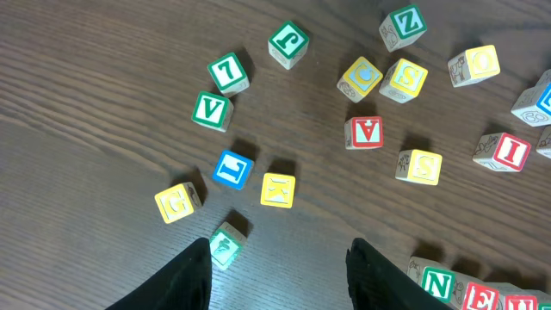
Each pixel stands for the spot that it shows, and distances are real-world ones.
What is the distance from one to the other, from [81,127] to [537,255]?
502 millimetres

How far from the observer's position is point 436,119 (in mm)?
298

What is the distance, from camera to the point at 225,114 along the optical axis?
0.893 ft

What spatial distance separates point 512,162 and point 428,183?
85 mm

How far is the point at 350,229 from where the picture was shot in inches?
11.52

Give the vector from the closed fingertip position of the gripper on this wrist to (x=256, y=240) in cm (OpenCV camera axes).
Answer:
(-2.1, 5.5, 19.7)

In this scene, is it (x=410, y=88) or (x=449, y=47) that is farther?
(x=449, y=47)

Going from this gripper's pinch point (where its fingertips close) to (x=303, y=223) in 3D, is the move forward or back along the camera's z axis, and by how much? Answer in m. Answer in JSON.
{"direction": "forward", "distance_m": 0.198}

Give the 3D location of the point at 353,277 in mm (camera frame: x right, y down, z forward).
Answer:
(24, 39, 88)

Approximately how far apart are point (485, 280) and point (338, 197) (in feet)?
0.578

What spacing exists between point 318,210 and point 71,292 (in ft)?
0.899

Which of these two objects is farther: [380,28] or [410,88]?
[380,28]

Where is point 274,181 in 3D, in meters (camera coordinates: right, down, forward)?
(-0.003, 0.024, 0.265)

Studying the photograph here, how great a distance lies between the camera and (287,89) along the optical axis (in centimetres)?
29.9

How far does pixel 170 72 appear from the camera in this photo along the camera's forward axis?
30.0 cm

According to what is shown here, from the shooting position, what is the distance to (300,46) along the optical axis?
0.272m

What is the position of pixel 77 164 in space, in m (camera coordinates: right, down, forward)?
(-0.213, 0.010, 0.296)

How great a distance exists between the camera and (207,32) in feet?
0.992

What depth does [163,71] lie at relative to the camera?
300 millimetres

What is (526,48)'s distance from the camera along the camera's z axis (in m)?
0.301

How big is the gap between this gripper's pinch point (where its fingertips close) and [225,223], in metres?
0.201

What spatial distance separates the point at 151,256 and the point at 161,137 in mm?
125

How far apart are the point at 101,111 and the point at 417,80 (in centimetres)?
32.7

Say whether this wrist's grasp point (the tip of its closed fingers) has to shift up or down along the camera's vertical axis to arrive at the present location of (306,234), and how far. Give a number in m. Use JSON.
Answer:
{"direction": "down", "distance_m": 0.049}

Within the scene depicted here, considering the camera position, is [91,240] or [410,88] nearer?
[410,88]
